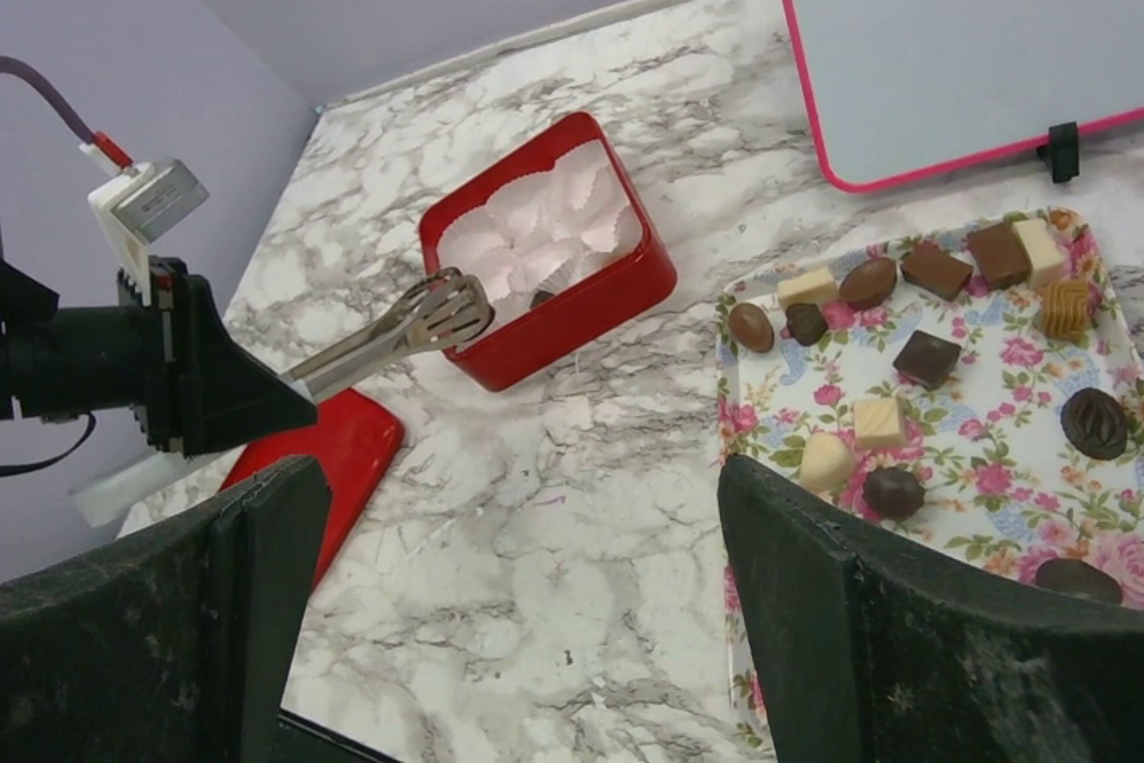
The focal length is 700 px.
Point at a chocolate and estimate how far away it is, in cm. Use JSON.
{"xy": [1094, 424], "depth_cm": 33.7}
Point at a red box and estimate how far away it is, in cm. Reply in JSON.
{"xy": [627, 288], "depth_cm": 50.9}
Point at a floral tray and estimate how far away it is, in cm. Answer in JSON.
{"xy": [1029, 501], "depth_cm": 34.9}
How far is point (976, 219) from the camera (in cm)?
43.3
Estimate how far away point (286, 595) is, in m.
0.124
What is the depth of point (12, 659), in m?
0.061
